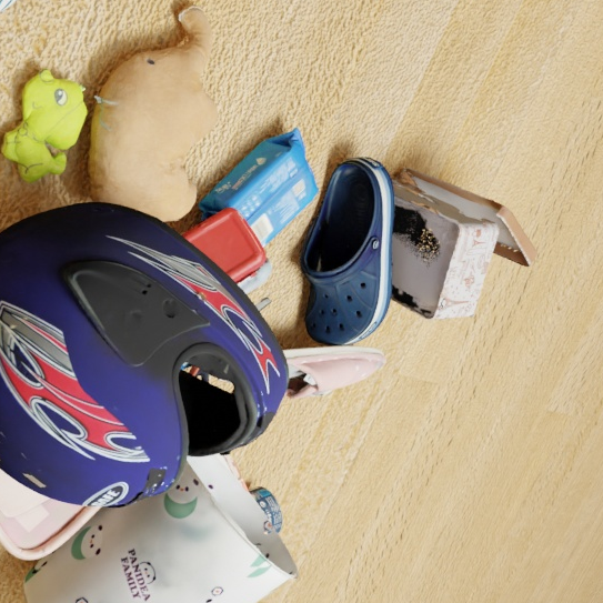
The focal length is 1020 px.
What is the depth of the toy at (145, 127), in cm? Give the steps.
Opposite edges: (190, 5), (138, 211)
Real span across the line of sight ~ 21.1 cm
Apparent span = sqrt((190 - 138)**2 + (211 - 5)**2) = 212 px
Distance from the camera = focal length * real span / apparent span = 1020 * 21.1 / 212 = 101.5 cm
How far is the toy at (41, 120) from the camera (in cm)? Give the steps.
Opposite edges: (65, 79), (24, 180)
Real span across the line of sight ~ 10.4 cm
Apparent span = sqrt((65 - 24)**2 + (180 - 79)**2) = 109 px
Distance from the camera = focal length * real span / apparent span = 1020 * 10.4 / 109 = 97.3 cm
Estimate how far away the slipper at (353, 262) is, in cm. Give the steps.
Opposite edges: (350, 158), (344, 345)
Real span across the line of sight ~ 23.2 cm
Apparent span = sqrt((350 - 344)**2 + (345 - 158)**2) = 187 px
Distance from the camera = focal length * real span / apparent span = 1020 * 23.2 / 187 = 126.5 cm
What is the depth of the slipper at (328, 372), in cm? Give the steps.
Opposite edges: (288, 374), (384, 365)
Real span across the line of sight ~ 12.5 cm
Apparent span = sqrt((384 - 288)**2 + (374 - 365)**2) = 96 px
Distance from the camera = focal length * real span / apparent span = 1020 * 12.5 / 96 = 132.8 cm
